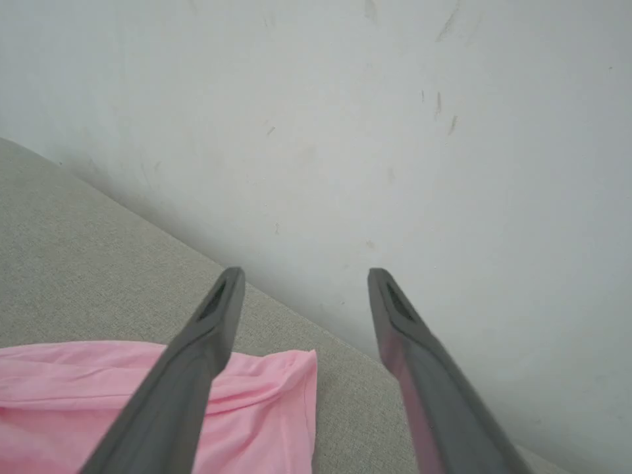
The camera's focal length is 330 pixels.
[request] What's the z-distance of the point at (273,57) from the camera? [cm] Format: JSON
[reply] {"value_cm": 34.4}
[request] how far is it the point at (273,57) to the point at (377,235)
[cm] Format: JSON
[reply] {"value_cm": 21.3}
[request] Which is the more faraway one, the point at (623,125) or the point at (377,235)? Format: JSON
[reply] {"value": "point at (377,235)"}
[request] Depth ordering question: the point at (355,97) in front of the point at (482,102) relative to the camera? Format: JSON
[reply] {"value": false}
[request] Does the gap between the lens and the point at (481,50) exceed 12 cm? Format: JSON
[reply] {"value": true}
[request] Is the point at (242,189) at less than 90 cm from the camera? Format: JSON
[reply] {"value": true}
